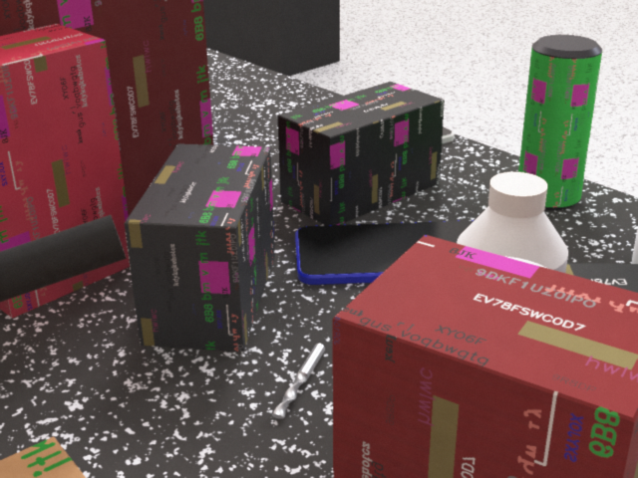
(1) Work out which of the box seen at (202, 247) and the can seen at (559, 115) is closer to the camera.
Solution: The box
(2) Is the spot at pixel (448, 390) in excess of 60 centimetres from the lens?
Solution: Nope
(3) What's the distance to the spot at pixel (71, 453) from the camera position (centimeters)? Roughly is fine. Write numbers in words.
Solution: Forty-eight centimetres
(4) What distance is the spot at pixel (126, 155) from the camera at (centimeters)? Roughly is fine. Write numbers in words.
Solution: Sixty-nine centimetres
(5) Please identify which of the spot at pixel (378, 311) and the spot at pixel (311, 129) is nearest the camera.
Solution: The spot at pixel (378, 311)
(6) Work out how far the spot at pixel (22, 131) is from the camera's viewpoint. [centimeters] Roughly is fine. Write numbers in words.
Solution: Fifty-five centimetres
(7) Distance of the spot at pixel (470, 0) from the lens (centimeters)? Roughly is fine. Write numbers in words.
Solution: Four hundred fifty-eight centimetres
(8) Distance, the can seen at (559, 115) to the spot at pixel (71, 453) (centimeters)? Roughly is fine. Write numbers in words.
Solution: Forty-three centimetres
